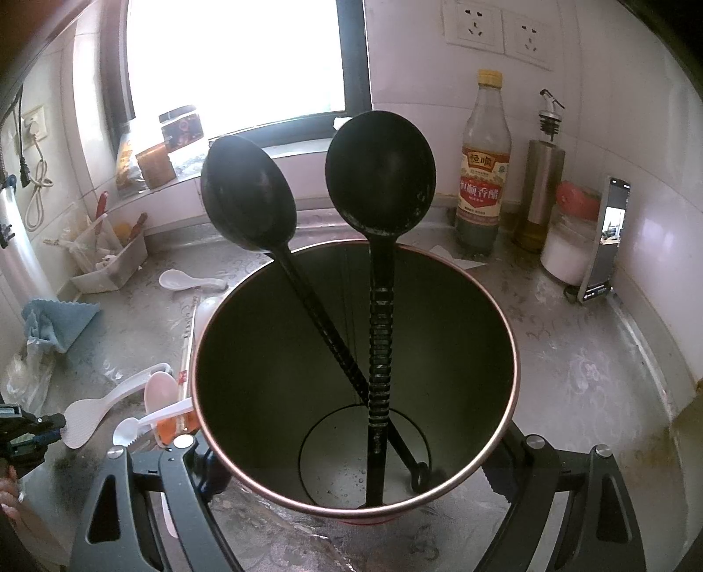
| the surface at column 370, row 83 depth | 26.8 cm |
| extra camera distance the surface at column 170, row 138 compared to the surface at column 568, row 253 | 6.4 cm |
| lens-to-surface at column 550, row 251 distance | 28.1 cm |
